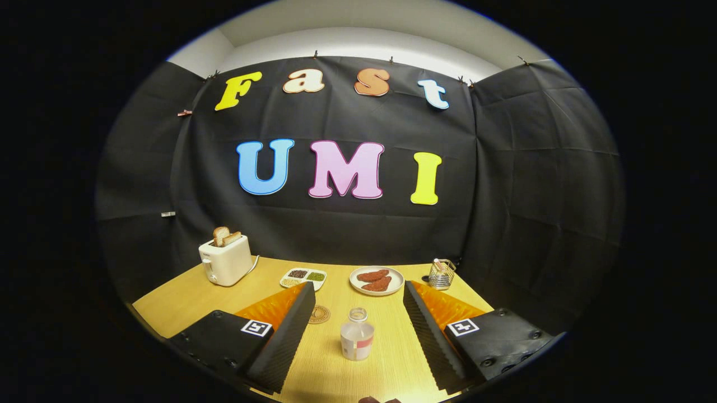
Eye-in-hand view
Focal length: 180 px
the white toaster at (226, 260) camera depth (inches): 18.3
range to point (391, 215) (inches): 34.5
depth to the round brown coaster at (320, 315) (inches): 15.4
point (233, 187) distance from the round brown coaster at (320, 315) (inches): 31.8
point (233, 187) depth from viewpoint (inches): 30.4
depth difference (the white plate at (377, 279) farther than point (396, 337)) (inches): 11.8
